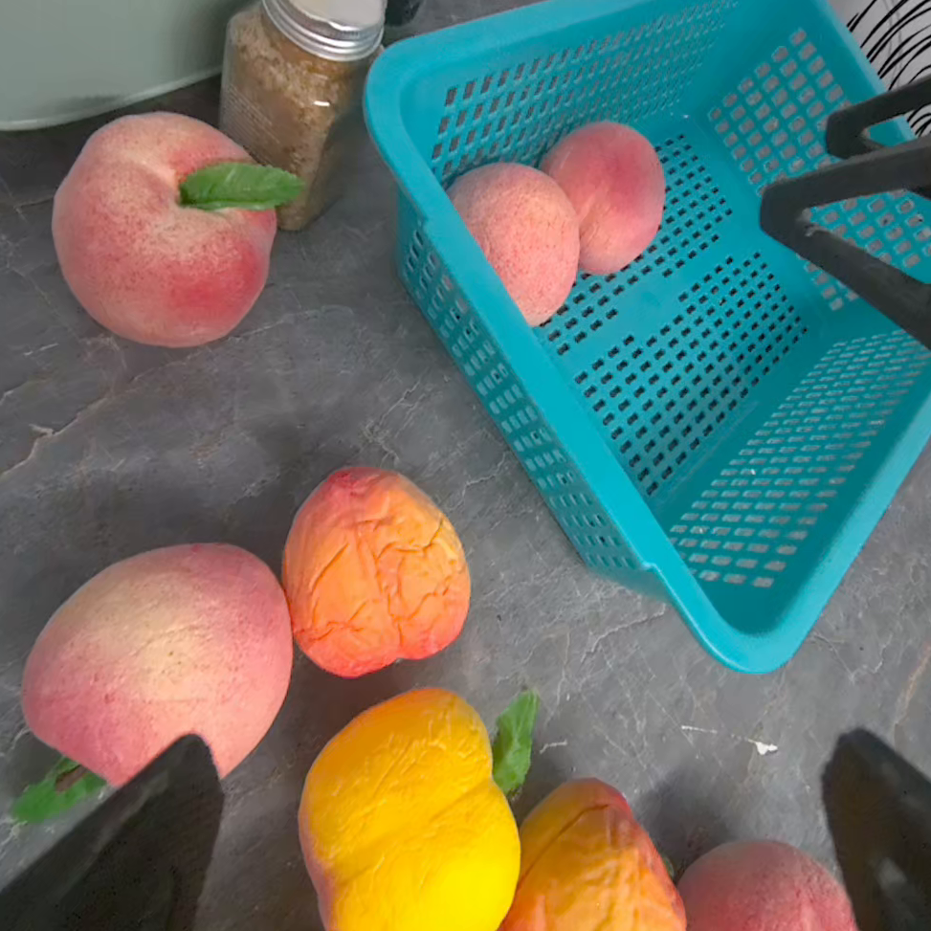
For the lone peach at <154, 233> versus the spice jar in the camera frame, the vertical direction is down.
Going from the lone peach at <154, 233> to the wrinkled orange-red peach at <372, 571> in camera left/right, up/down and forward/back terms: 72 mm to the right, 108 mm down and 8 mm forward.
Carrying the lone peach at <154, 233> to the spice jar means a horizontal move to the right in the frame.
